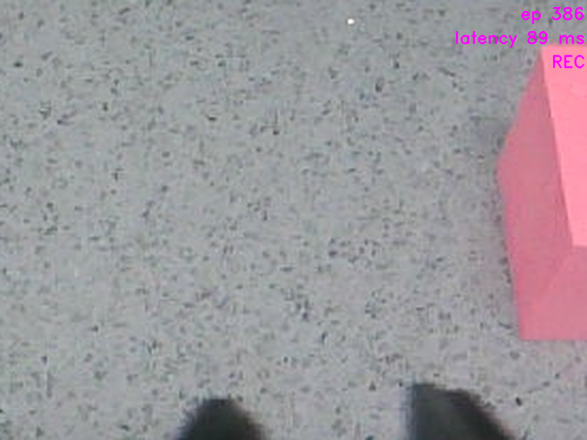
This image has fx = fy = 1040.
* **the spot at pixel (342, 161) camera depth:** 0.324 metres.
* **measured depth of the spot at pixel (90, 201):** 0.315 metres.
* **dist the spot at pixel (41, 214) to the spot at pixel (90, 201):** 0.015 metres.
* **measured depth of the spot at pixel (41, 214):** 0.312 metres.
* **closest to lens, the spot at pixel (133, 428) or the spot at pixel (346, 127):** The spot at pixel (133, 428).
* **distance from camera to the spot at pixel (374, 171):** 0.323 metres.
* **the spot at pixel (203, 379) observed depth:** 0.289 metres.
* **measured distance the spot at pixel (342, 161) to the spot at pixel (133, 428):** 0.103 metres.
